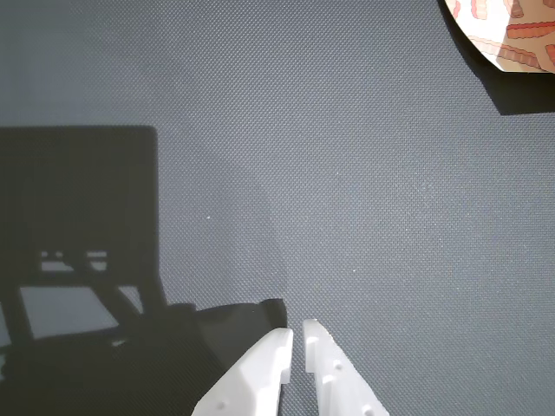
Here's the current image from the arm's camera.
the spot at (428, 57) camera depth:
11.3 centimetres
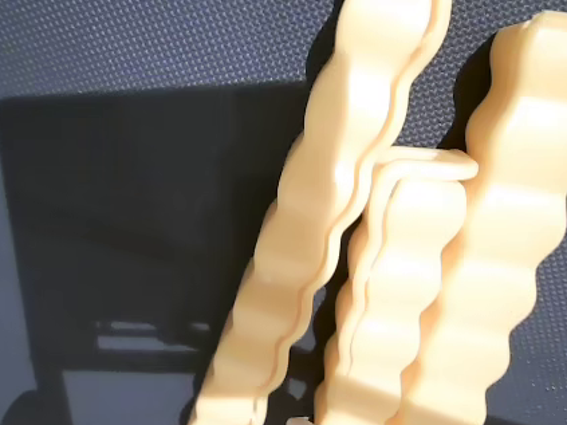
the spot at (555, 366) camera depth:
7.3 centimetres
